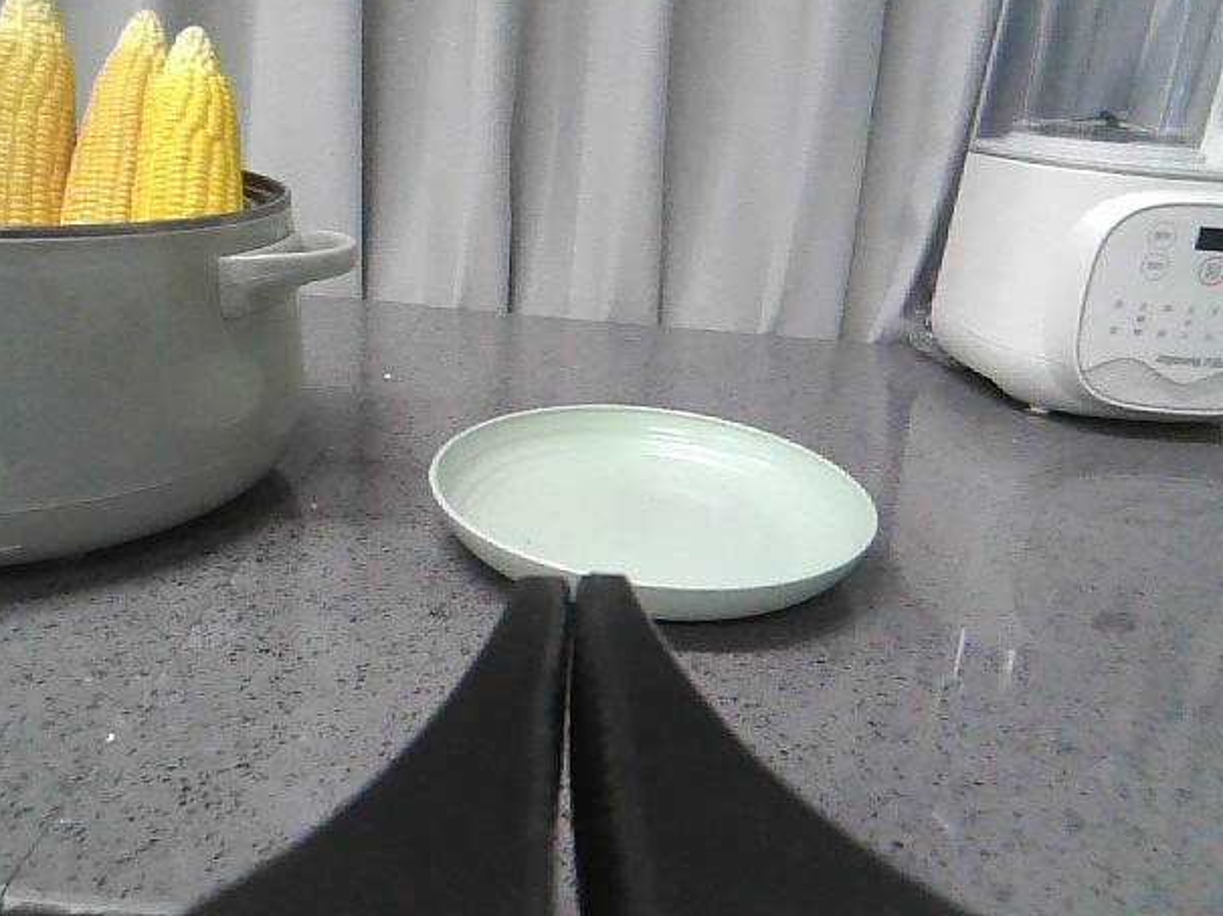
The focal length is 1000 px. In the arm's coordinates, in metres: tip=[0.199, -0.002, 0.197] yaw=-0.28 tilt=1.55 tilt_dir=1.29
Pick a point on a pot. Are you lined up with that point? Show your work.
Pot: at (116, 364)
Going straight down, the gripper lands: below the image
Error right in the image ≈ -0.159 m
Error up in the image ≈ 0.243 m
Image right, in the arm's axes = (cos(yaw), sin(yaw)) = (cos(-0.28), sin(-0.28)) = (0.961, -0.276)
Image up, in the arm's axes = (-sin(yaw), cos(yaw)) = (0.276, 0.961)
Move = error right × image right + error up × image up = -0.159 × (0.961, -0.276) + 0.243 × (0.276, 0.961) = (-0.086, 0.277) m
Target = tip + move = (0.199, -0.002) + (-0.086, 0.277) = (0.113, 0.275) m
Distance to move = √((-0.086)² + 0.277²) = 0.290 m
Lined up (within 0.02 m)? 0.290 ≥ 0.02, so no
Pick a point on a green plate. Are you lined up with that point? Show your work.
Green plate: at (726, 522)
Going straight down, the gripper lands: below the image
Error right in the image ≈ 0.083 m
Error up in the image ≈ 0.314 m
Image right, in the arm's axes = (cos(yaw), sin(yaw)) = (cos(-0.28), sin(-0.28)) = (0.961, -0.276)
Image up, in the arm's axes = (-sin(yaw), cos(yaw)) = (0.276, 0.961)
Move = error right × image right + error up × image up = 0.083 × (0.961, -0.276) + 0.314 × (0.276, 0.961) = (0.166, 0.279) m
Target = tip + move = (0.199, -0.002) + (0.166, 0.279) = (0.365, 0.277) m
Distance to move = √(0.166² + 0.279²) = 0.325 m
Lined up (within 0.02 m)? 0.325 ≥ 0.02, so no
